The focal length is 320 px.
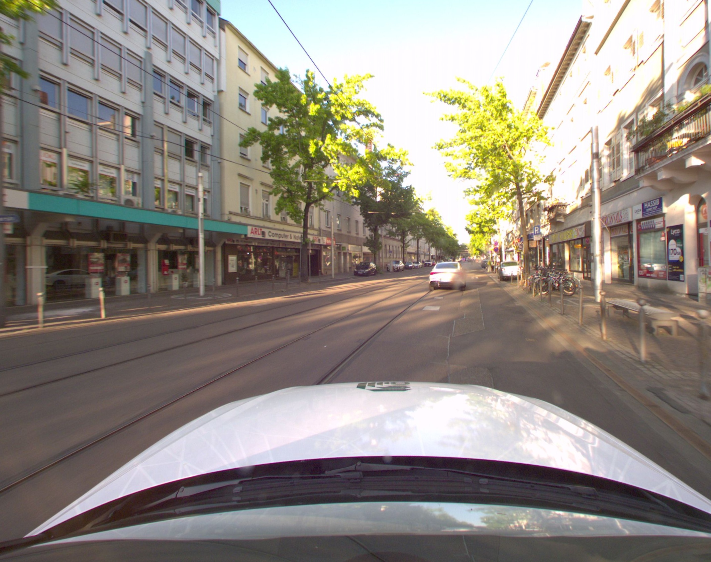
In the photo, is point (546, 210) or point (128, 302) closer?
point (128, 302)

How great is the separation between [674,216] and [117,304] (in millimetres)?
21022

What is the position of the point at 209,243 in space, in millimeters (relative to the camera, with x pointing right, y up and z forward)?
(-9496, 2482, 21988)

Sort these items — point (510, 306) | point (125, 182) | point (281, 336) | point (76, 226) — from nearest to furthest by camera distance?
point (281, 336) < point (510, 306) < point (76, 226) < point (125, 182)

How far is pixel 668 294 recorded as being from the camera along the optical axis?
1129 cm

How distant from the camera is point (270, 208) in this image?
89.7 ft

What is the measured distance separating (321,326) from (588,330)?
589 cm

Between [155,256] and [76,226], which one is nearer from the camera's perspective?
[76,226]

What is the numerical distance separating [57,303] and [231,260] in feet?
32.9

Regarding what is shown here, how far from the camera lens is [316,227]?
34.9 metres

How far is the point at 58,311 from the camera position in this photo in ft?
38.6

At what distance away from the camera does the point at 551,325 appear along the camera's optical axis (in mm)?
7581

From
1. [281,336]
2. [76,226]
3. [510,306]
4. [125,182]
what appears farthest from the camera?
[125,182]

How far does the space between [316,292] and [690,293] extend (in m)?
15.2

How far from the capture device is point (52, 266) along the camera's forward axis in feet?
47.7

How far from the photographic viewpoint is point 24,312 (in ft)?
37.8

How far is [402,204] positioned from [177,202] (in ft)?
77.9

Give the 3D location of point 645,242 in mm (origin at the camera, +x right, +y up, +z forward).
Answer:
(12346, 1600, 12811)

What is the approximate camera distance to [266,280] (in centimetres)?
2672

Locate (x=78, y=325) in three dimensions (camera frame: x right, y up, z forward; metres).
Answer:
(-7.59, -1.16, 9.66)

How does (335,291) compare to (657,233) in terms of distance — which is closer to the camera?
(657,233)

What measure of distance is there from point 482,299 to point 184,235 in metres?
17.2

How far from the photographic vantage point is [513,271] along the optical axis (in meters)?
22.4
